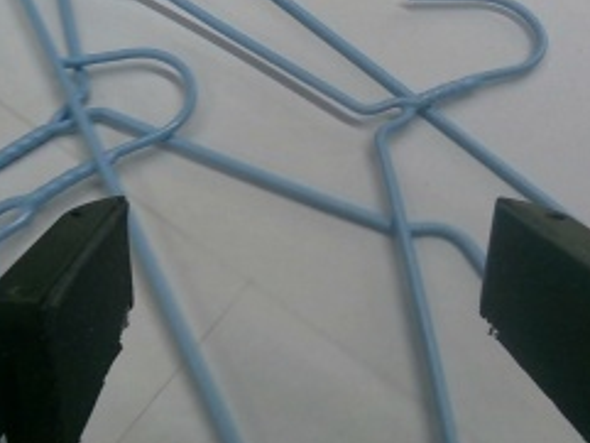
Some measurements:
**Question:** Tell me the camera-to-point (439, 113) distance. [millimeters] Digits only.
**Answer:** 220

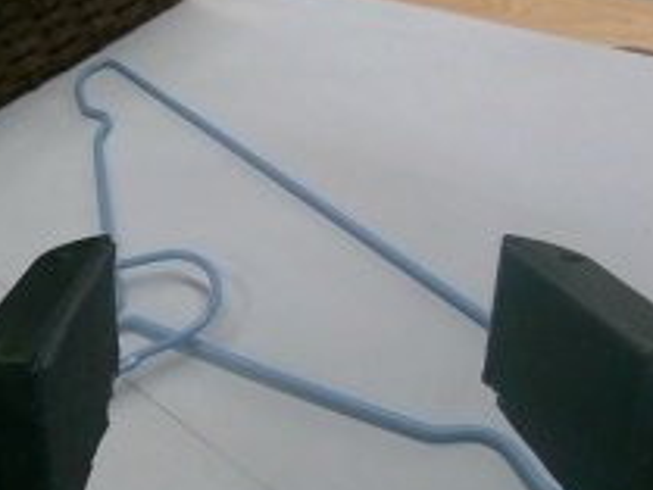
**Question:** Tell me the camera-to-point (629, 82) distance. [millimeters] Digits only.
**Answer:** 359

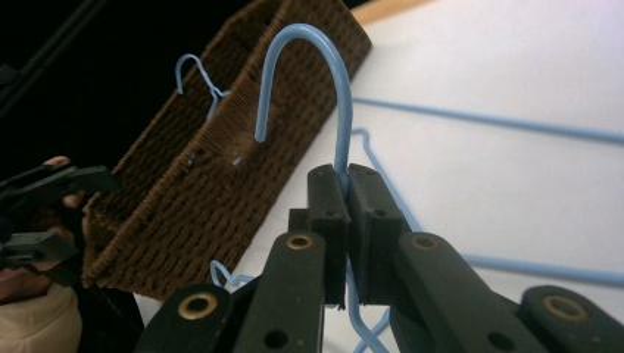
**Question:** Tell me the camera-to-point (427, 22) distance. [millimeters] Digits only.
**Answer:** 345

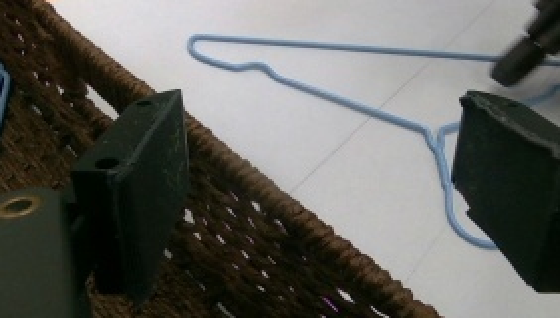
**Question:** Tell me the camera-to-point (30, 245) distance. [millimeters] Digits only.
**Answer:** 65

